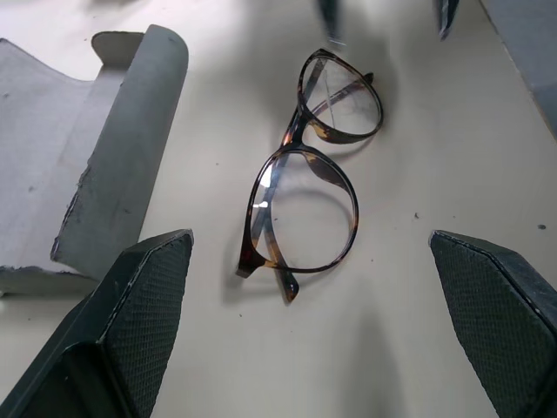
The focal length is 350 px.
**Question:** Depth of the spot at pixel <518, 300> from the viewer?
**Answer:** 64mm.

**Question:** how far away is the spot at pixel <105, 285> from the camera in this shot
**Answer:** 67mm.

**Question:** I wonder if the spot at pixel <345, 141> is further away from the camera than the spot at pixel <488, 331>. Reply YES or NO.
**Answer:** YES.

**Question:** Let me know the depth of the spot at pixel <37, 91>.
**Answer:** 225mm.

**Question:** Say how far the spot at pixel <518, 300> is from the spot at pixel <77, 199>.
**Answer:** 142mm.

